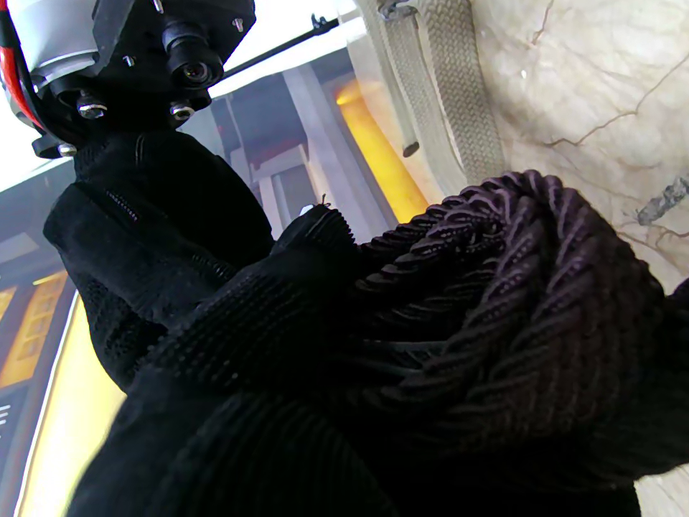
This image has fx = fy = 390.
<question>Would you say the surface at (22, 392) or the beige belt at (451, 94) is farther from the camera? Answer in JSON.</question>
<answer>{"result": "surface at (22, 392)"}</answer>
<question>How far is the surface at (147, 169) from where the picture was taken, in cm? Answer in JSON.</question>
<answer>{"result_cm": 14.6}</answer>
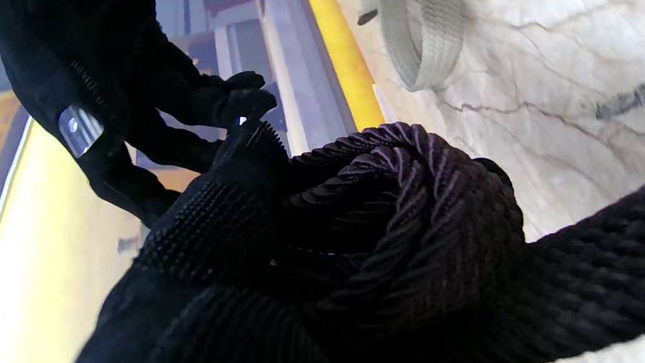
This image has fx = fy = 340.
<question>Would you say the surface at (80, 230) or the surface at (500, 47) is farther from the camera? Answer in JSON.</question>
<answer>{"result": "surface at (80, 230)"}</answer>
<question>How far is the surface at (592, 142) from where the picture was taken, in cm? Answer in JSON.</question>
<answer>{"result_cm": 18.1}</answer>
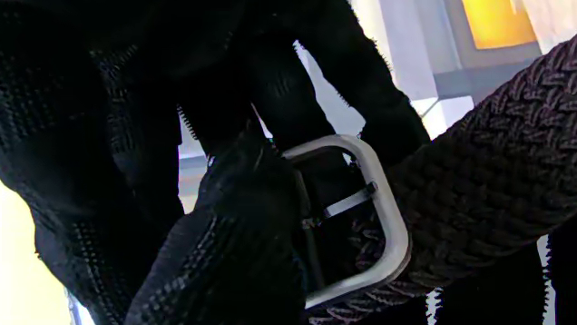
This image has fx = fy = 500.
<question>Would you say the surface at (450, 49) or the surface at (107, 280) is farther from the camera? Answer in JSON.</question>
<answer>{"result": "surface at (450, 49)"}</answer>
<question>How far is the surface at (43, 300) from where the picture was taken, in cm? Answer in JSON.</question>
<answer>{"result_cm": 47.1}</answer>
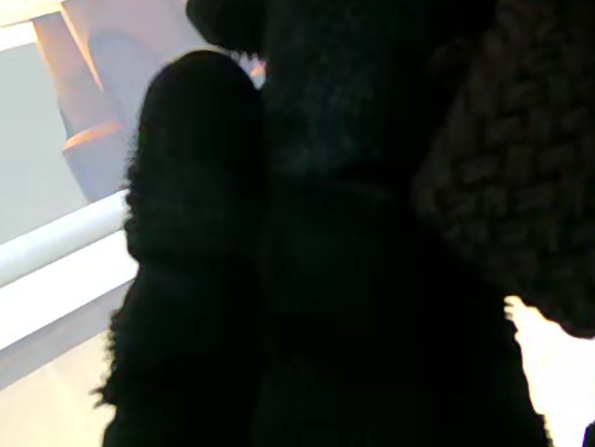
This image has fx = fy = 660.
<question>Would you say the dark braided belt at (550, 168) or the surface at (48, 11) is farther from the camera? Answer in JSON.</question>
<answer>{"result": "surface at (48, 11)"}</answer>
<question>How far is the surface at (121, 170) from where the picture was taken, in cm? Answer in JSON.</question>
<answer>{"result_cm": 38.6}</answer>
